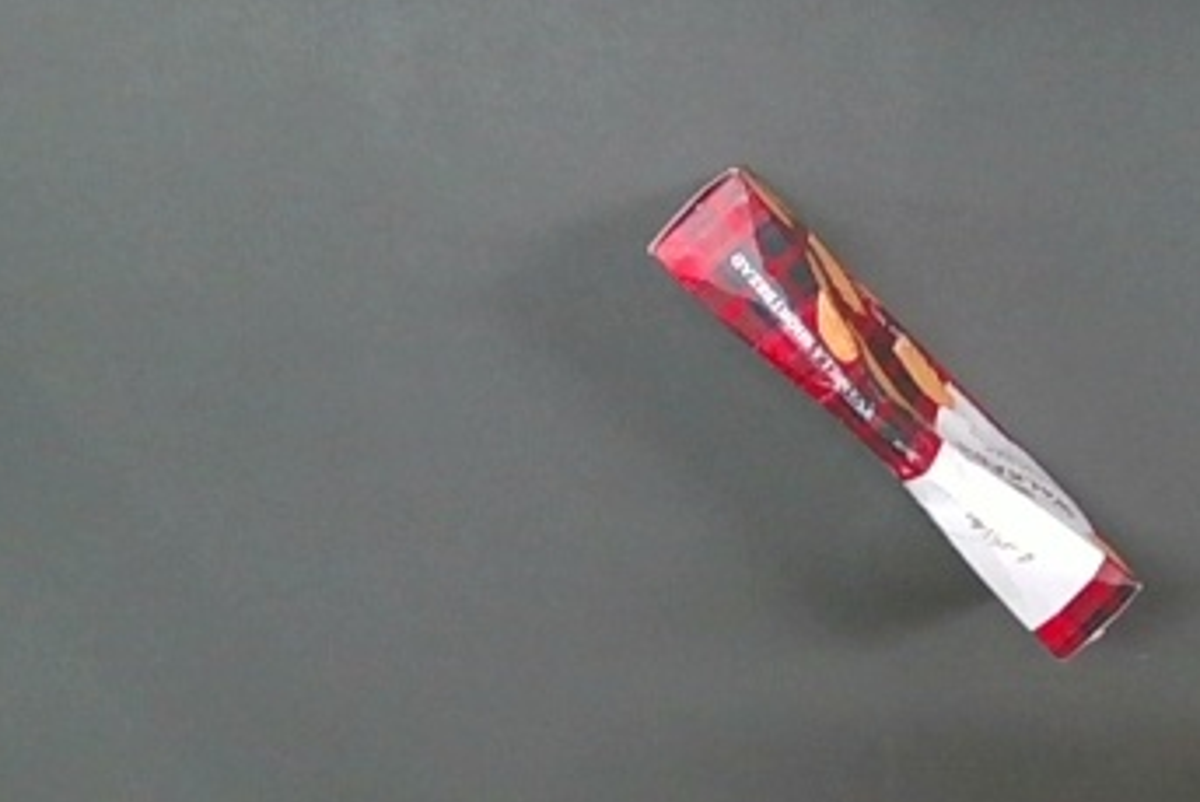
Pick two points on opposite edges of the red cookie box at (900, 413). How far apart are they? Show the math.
True span ≈ 21.1 cm
Opposite edges: (690, 202), (1110, 623)
Span in pixels = √((1110 - 690)² + (623 - 202)²) = 595 px
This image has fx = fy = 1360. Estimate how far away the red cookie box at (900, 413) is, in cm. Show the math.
Distance from the camera = focal length × true span / span in pixels = 1360 × 21.1 / 595 = 48.2 cm
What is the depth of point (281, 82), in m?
0.542
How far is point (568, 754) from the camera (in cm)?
61.0
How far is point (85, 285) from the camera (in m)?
0.559
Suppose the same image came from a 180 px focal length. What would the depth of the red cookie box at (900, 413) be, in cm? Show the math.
Distance from the camera = focal length × true span / span in pixels = 180 × 21.1 / 595 = 6.4 cm
